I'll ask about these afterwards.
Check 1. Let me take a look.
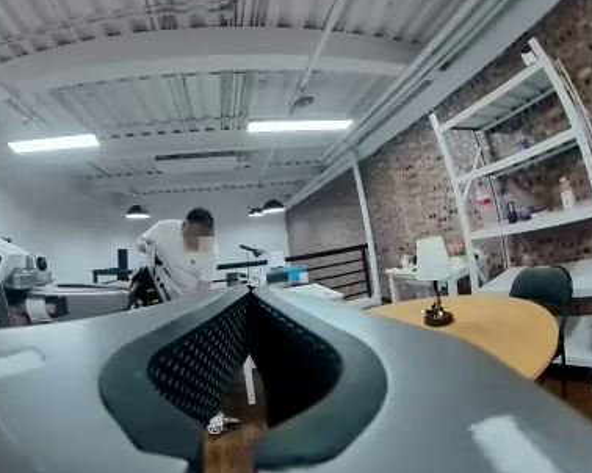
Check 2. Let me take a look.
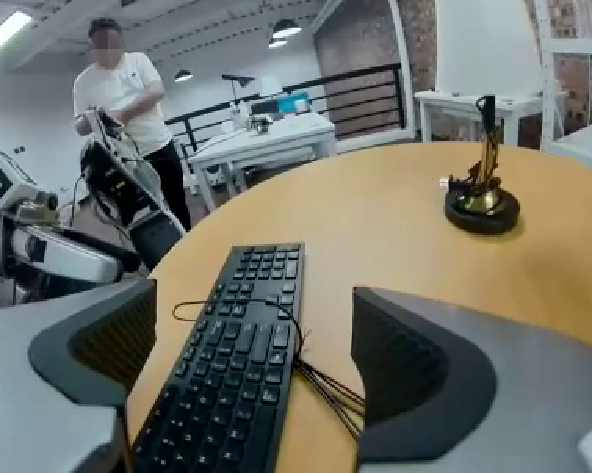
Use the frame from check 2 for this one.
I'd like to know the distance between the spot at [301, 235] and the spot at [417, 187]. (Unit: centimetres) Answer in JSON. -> {"result_cm": 28}
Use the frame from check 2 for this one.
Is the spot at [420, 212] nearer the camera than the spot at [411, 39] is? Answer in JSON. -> {"result": true}
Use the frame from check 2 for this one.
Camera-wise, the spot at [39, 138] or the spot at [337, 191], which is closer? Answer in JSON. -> {"result": "spot at [337, 191]"}
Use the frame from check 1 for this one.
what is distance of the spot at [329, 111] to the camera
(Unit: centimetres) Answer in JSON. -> {"result_cm": 334}
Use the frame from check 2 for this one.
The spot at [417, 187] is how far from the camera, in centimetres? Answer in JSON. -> {"result_cm": 49}
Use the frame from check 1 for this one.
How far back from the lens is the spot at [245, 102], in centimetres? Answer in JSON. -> {"result_cm": 264}
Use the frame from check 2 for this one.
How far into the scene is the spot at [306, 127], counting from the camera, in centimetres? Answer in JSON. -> {"result_cm": 119}
